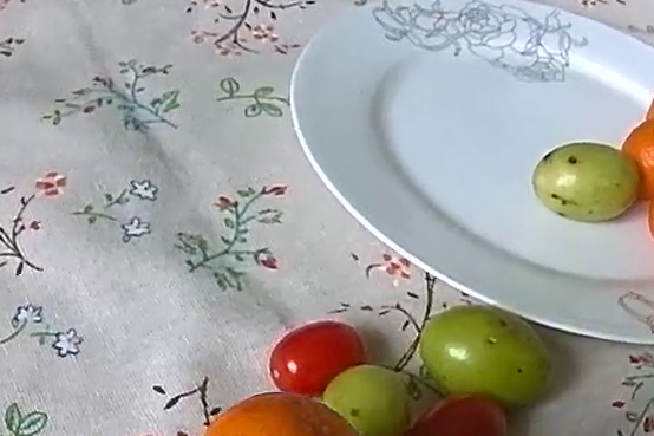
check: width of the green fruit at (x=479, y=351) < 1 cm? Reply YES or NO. NO
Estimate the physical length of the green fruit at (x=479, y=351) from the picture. approx. 3.6 cm
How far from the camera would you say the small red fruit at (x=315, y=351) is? approx. 22.7 cm
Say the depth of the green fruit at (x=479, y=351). approx. 22.5 cm
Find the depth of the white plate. approx. 33.3 cm
